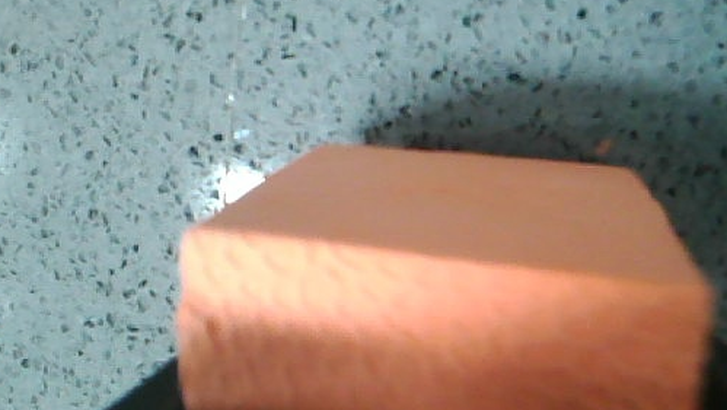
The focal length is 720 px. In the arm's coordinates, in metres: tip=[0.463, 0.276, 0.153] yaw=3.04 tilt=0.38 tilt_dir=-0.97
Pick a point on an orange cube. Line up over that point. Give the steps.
Orange cube: pixel (440, 323)
Spot straight below the gripper: (461, 356)
Gap right in the picture: about 0.006 m (measured in the arm's xy plane; from this camera angle, the point appears left of the landing spot)
Gap up in the picture: about 0.015 m
Picture right, in the arm's axes = (cos(yaw), sin(yaw)) = (cos(3.04), sin(3.04)) = (-0.995, 0.101)
Picture up, in the arm's axes = (-sin(yaw), cos(yaw)) = (-0.101, -0.995)
Move = gap right * picture right + gap up * picture up = 0.006 * (-0.995, 0.101) + 0.015 * (-0.101, -0.995) = (-0.007, -0.014) m
New position = tip + move = (0.463, 0.276) + (-0.007, -0.014) = (0.456, 0.262) m
Distance to move = sqrt((-0.007)^2 + (-0.014)^2) = 0.016 m
Lined up already (within 0.02 m)? 0.016 < 0.02, so yes
